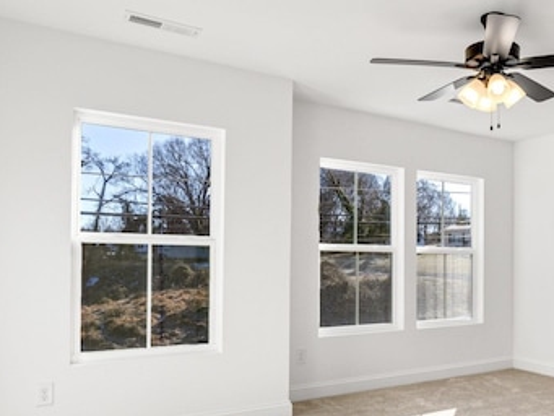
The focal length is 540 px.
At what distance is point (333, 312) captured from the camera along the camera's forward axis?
4782 mm

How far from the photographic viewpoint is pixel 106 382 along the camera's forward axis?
352 centimetres

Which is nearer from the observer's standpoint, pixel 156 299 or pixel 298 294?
pixel 156 299

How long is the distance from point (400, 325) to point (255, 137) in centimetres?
229

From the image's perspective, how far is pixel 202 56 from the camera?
12.8 feet

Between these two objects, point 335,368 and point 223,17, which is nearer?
point 223,17

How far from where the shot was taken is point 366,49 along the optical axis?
354 cm

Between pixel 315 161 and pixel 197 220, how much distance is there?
4.19 ft

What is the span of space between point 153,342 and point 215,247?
763mm

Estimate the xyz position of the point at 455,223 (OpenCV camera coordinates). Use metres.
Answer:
(1.91, 0.16, 5.52)

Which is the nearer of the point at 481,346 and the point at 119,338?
the point at 119,338

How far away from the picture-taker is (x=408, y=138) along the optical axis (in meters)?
5.16

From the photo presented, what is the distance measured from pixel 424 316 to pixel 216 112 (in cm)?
285

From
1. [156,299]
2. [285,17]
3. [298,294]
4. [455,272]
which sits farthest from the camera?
[455,272]

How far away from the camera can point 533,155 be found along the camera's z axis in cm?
555

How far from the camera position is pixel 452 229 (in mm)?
5492

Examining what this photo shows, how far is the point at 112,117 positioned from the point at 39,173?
58 cm

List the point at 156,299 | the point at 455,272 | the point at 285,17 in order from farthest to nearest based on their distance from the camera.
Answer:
1. the point at 455,272
2. the point at 156,299
3. the point at 285,17

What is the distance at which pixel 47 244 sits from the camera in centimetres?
348

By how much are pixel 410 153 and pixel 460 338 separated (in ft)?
6.49

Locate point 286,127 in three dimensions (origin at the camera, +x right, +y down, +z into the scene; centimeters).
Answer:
(9, -60, 422)

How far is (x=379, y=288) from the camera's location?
503 centimetres

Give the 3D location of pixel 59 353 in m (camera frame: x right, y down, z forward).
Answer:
(-1.28, 0.88, 3.44)
